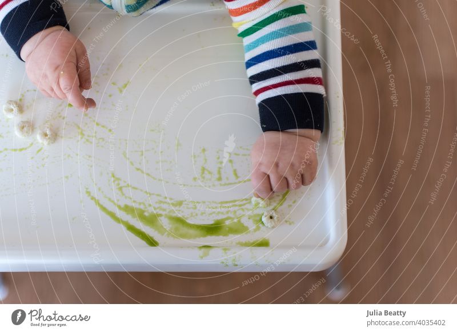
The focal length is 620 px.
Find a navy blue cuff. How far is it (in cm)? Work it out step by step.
Position in the image: (292, 112)
Edge pixels: (259, 114), (323, 109)
Span in the image = √((323 − 259)² + (114 − 109)²) = 64 px
True span ≈ 5.8 cm
Distance = focal length × true span / span in the image = 620 × 5.8 / 64 = 56.2 cm
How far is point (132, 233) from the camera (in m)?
0.552
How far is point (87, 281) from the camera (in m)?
0.726
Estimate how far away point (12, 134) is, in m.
0.567
